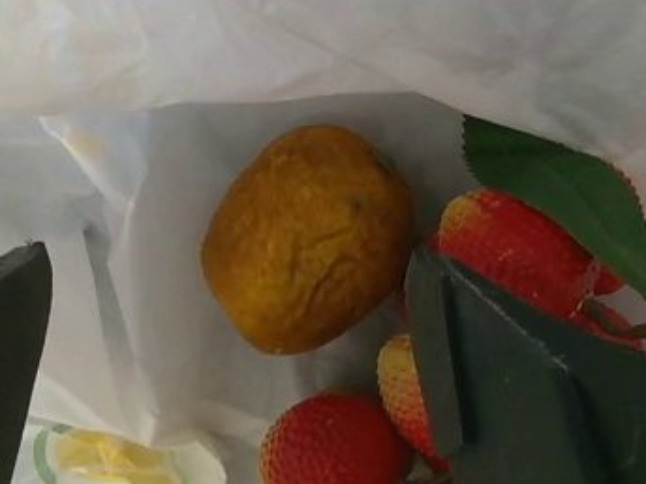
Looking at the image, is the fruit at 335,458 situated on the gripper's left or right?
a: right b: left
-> a
